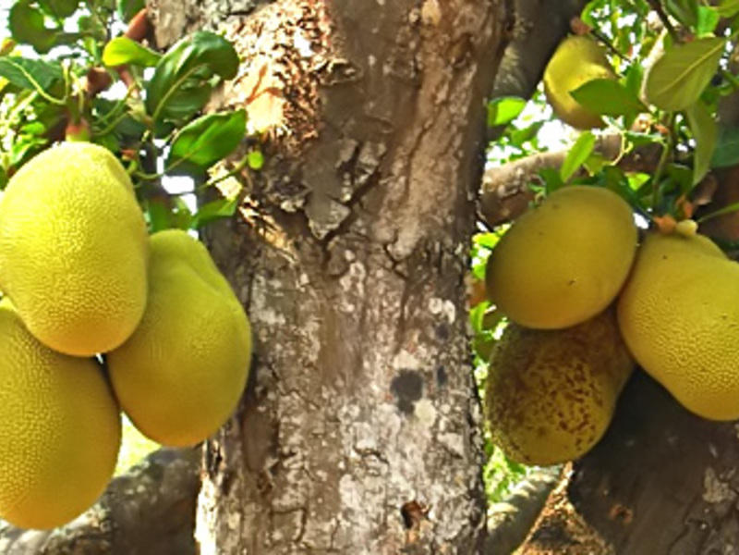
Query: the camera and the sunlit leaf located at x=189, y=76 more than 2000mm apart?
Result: Yes.
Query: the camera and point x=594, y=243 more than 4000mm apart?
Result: No.
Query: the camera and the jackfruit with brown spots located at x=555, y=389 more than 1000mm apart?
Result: Yes.
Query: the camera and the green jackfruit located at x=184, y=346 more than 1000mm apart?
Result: Yes.
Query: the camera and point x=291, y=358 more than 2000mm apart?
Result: Yes.
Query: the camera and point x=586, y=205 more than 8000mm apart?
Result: No.
